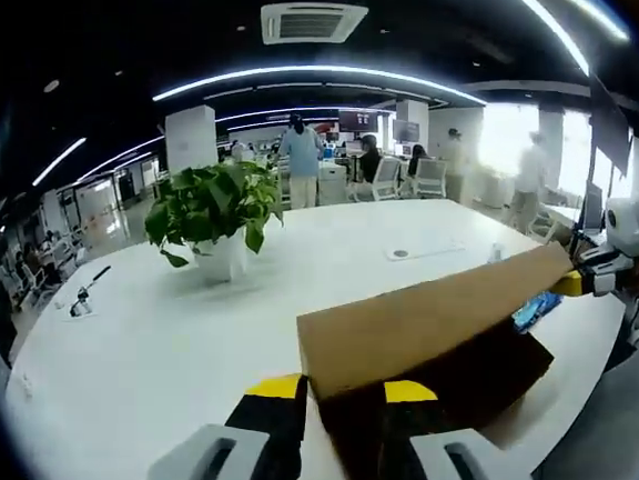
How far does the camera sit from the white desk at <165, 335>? Approx. 38.5 cm.
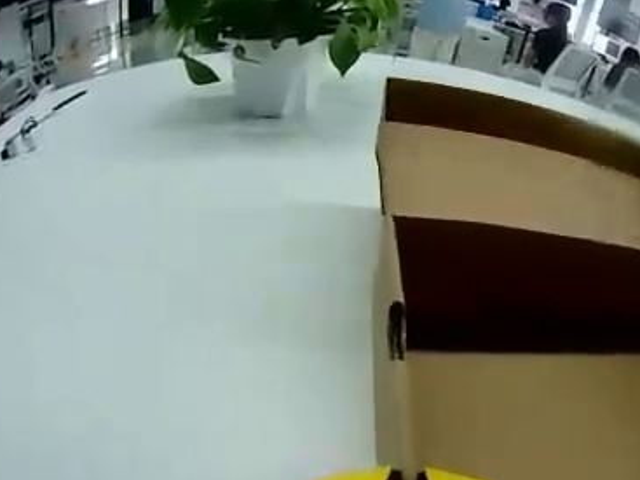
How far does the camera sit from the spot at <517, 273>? Approx. 19.6 cm.
